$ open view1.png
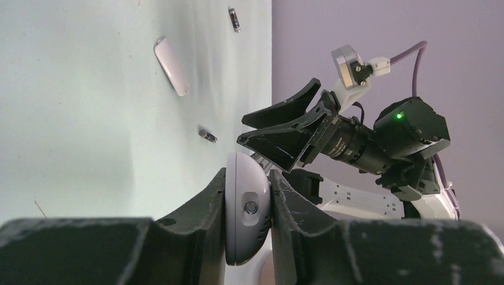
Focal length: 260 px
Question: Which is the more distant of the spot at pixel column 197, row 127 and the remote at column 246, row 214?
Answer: spot at pixel column 197, row 127

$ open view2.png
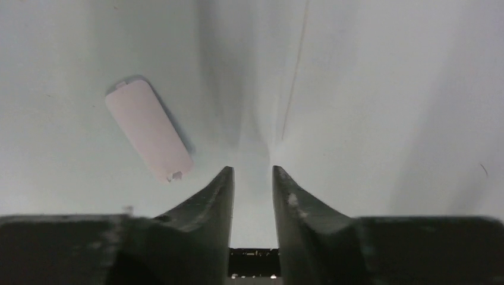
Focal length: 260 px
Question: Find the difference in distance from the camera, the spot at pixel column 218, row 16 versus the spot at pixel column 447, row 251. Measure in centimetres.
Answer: 9.6

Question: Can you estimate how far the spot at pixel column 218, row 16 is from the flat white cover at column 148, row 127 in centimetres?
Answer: 7.3

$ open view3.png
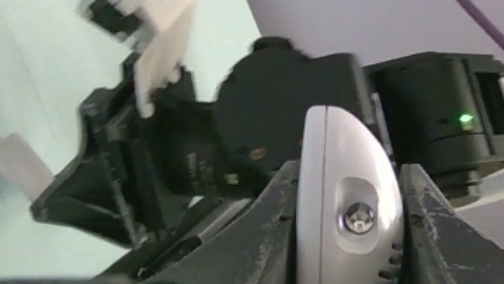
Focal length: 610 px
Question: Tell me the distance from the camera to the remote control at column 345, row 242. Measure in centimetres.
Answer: 10.2

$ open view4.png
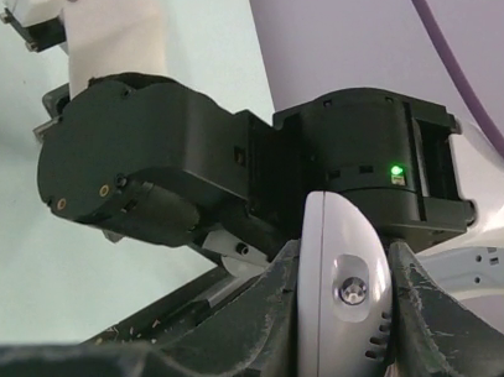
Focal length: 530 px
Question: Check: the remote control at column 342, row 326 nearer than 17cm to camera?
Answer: Yes.

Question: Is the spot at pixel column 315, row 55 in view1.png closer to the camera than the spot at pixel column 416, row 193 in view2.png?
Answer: No.

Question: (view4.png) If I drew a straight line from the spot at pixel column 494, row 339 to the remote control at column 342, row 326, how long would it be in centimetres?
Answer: 3.2

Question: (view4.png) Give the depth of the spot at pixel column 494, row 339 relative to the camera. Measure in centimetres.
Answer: 7.7

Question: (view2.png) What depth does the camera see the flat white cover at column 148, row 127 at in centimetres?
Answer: 15.0

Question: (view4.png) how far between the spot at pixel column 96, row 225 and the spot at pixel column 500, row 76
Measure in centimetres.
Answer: 70.3

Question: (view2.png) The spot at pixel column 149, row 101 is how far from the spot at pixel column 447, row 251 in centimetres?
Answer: 14.4

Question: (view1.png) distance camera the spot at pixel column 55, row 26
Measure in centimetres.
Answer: 16.0

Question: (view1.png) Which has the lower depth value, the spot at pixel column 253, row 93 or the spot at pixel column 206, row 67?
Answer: spot at pixel column 206, row 67

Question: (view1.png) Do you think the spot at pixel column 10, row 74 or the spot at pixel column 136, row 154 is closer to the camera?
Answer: spot at pixel column 10, row 74

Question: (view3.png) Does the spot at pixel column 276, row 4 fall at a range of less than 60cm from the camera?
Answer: No.

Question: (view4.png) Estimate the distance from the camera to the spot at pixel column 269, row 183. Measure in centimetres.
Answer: 23.9

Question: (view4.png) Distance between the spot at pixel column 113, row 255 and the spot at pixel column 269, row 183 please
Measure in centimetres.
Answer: 26.2

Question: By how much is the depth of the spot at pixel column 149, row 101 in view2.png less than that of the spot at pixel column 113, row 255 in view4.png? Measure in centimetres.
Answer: 32.3

